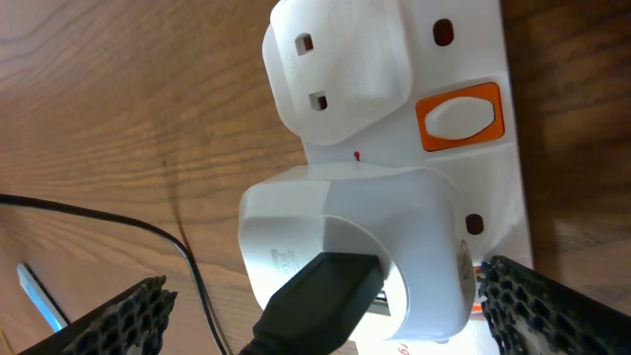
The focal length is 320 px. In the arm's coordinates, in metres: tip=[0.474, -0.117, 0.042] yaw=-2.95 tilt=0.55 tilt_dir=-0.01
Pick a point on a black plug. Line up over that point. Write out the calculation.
Black plug: at (316, 307)
Going straight down, the gripper lands at: (377, 222)
Offset right in the picture ≈ 0.017 m, after correcting for the viewing angle (in raw pixels, the point is left of the landing spot)
Offset up in the picture ≈ 0.022 m, after correcting for the viewing angle (in raw pixels, the point is below the landing spot)
Picture right, in the arm's axes = (cos(yaw), sin(yaw)) = (cos(-2.95), sin(-2.95)) = (-0.982, -0.190)
Picture up, in the arm's axes = (-sin(yaw), cos(yaw)) = (0.190, -0.982)
Move = offset right · picture right + offset up · picture up = 0.017 · (-0.982, -0.190) + 0.022 · (0.190, -0.982) = (-0.013, -0.025) m
Target = tip + move = (0.474, -0.117) + (-0.013, -0.025) = (0.461, -0.142) m
Length of the move = √((-0.013)² + (-0.025)²) = 0.028 m
Lined up before the move (within 0.02 m)? 0.028 ≥ 0.02, so no
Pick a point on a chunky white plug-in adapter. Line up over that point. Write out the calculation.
Chunky white plug-in adapter: at (336, 55)
Going straight down, the gripper lands at: (377, 222)
Offset right in the picture ≈ -0.005 m
Offset up in the picture ≈ 0.066 m
Picture right, in the arm's axes = (cos(yaw), sin(yaw)) = (cos(-2.95), sin(-2.95)) = (-0.982, -0.190)
Picture up, in the arm's axes = (-sin(yaw), cos(yaw)) = (0.190, -0.982)
Move = offset right · picture right + offset up · picture up = -0.005 · (-0.982, -0.190) + 0.066 · (0.190, -0.982) = (0.017, -0.064) m
Target = tip + move = (0.474, -0.117) + (0.017, -0.064) = (0.491, -0.181) m
Length of the move = √(0.017² + (-0.064)²) = 0.066 m
Lined up before the move (within 0.02 m)? 0.066 ≥ 0.02, so no
